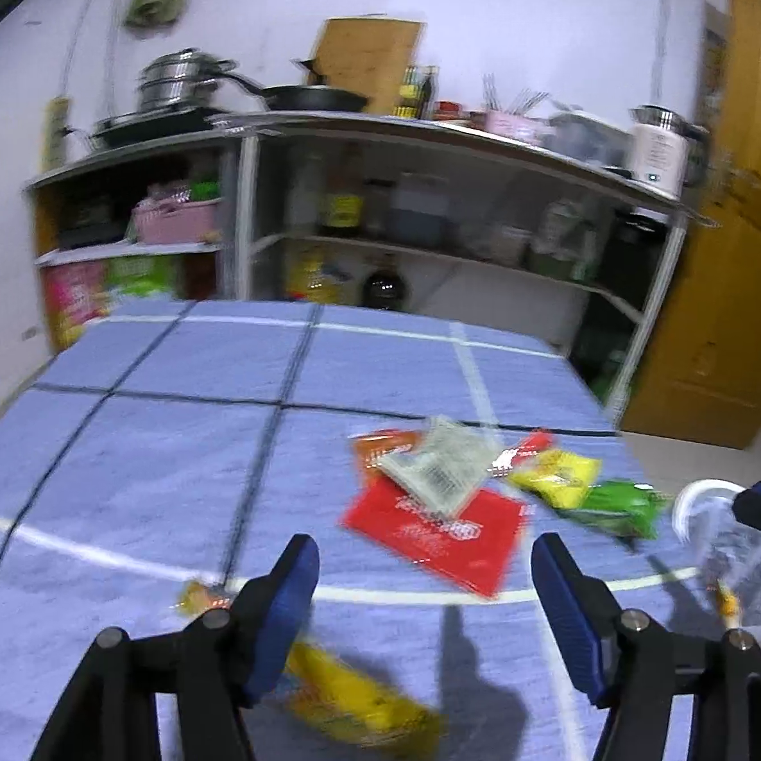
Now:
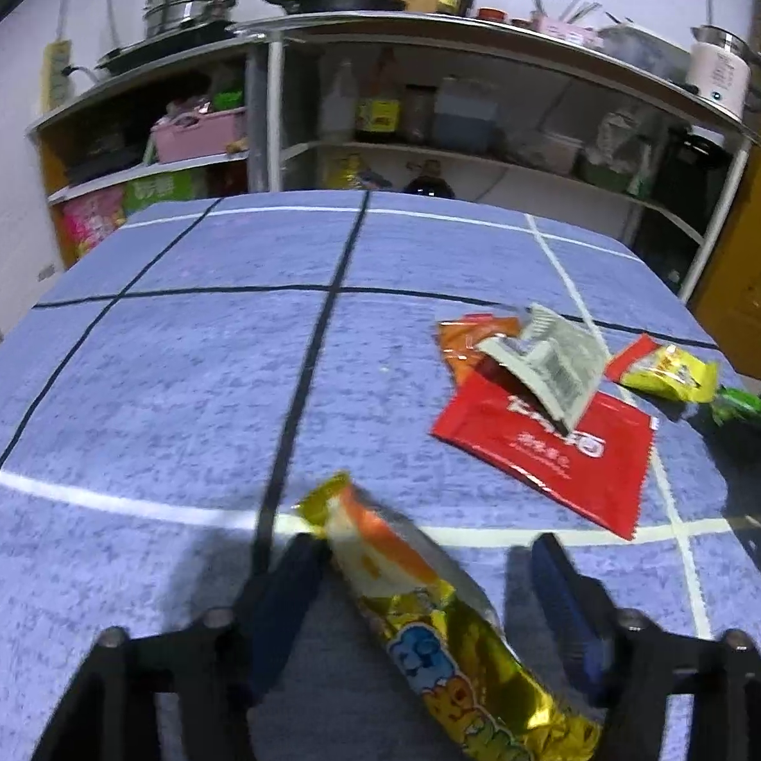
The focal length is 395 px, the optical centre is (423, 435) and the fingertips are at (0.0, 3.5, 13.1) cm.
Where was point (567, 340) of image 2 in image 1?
[455, 448]
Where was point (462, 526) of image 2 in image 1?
[360, 588]
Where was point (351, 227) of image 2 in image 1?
[299, 343]
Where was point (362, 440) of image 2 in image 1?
[292, 528]
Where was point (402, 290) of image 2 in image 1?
[334, 407]
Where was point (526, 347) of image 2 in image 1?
[416, 458]
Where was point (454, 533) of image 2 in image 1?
[354, 593]
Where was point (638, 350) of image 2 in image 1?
[530, 447]
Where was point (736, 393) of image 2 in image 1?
[612, 484]
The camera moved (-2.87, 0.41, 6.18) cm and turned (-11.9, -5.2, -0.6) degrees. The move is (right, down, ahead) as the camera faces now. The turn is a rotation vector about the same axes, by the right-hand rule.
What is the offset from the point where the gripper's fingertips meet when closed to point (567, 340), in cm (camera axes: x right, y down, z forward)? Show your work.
Same point in image 1: (455, 448)
Lens distortion: too large to triangulate
Depth ≈ 18.1 cm
Right of the camera ≈ 7.1 cm
Down from the camera ≈ -4.7 cm
Offset = (right, down, depth) - fingertips = (7.1, -4.7, 18.1) - (0.0, 3.5, 13.1) = (7.1, -8.2, 5.0) cm
Is that point where the fingertips would close? no
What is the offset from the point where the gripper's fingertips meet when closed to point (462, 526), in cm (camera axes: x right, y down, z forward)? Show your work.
Same point in image 1: (360, 588)
Lens distortion: too large to triangulate
Depth ≈ 13.4 cm
Right of the camera = (x - centre x) * depth / focal length = (462 - 423) * 13.4 / 395 = 1.3 cm
Down from the camera = (y - centre y) * depth / focal length = (526 - 435) * 13.4 / 395 = 3.1 cm
Offset = (right, down, depth) - fingertips = (1.3, 3.1, 13.4) - (0.0, 3.5, 13.1) = (1.3, -0.4, 0.3) cm
Is that point where the fingertips would close? yes
